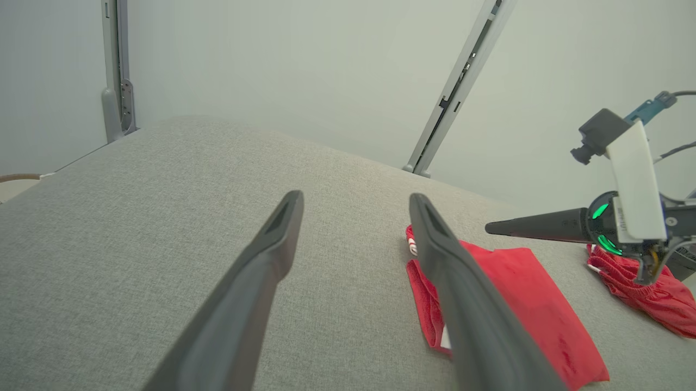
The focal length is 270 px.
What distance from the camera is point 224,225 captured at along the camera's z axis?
0.289 metres

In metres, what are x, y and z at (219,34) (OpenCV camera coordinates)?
(-0.380, -0.452, 0.768)

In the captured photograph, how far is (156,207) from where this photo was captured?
284 mm

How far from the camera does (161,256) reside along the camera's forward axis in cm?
24.1

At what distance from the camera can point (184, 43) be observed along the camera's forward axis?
0.781 metres

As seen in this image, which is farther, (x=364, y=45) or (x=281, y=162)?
(x=364, y=45)

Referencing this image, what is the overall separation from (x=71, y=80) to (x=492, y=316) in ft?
3.056

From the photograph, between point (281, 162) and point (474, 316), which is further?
point (281, 162)

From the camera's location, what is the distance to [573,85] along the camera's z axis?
2.624ft

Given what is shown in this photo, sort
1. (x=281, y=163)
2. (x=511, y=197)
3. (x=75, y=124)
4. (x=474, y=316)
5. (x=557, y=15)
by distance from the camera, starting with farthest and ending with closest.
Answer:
(x=511, y=197) > (x=557, y=15) > (x=75, y=124) > (x=281, y=163) > (x=474, y=316)

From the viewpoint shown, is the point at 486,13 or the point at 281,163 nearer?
the point at 281,163

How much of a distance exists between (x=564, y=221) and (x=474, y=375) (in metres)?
0.210

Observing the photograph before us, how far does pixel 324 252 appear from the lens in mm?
302

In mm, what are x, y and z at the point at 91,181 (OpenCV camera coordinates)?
(-298, -6, 294)

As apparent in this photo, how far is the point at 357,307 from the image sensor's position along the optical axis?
0.262 metres

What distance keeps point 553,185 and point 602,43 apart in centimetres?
48.1

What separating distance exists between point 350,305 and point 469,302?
21.7 cm

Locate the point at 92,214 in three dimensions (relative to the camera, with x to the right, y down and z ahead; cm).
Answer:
(-25.9, 2.9, 25.6)

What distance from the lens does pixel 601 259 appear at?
0.449 meters

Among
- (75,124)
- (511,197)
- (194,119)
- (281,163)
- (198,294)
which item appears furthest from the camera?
(511,197)

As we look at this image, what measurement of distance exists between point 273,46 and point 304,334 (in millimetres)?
803

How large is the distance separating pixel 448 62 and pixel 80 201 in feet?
2.902

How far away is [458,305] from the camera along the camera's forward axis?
6.6 cm
